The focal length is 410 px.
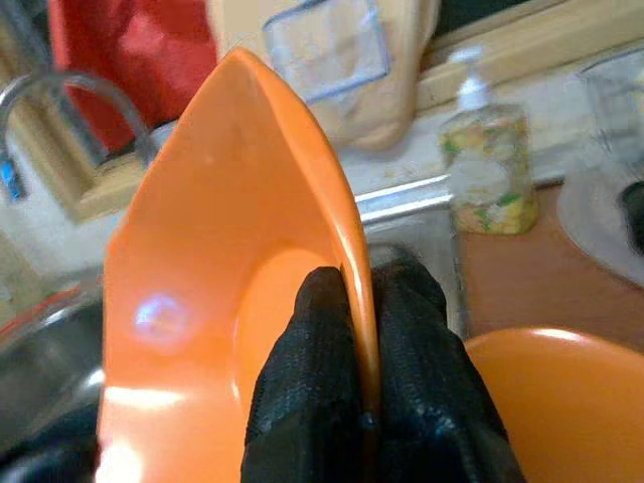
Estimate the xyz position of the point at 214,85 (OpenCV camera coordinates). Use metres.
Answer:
(-0.034, -0.050, 0.132)

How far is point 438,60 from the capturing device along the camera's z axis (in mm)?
489

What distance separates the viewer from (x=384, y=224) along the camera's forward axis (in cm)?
51.3

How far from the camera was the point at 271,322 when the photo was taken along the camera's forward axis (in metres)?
0.178

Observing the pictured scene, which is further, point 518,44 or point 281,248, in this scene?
point 518,44

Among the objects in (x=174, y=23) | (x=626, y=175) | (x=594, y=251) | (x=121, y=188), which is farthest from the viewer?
(x=121, y=188)

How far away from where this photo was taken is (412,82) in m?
0.481

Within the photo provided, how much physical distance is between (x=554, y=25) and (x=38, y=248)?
37.54 inches

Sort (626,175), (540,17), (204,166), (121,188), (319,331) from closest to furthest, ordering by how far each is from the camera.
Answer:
1. (319,331)
2. (204,166)
3. (626,175)
4. (540,17)
5. (121,188)

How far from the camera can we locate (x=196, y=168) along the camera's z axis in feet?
0.567

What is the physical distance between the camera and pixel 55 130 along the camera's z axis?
71.6 cm

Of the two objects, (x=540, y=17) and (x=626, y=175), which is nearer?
(x=626, y=175)

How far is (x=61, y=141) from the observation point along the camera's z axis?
72.5 cm

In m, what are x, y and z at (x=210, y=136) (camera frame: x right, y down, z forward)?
(-0.042, -0.039, 0.154)

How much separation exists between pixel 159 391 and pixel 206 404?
2.8 centimetres

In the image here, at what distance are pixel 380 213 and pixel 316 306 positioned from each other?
47.1 cm

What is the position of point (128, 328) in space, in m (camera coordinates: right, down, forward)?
(-0.102, 0.048, 0.214)

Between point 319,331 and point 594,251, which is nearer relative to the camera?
point 319,331

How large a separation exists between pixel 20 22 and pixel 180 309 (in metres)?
0.707

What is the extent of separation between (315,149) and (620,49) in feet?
1.620

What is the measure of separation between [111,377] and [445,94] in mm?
454

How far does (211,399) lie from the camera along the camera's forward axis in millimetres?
197

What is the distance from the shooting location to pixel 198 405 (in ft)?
0.650
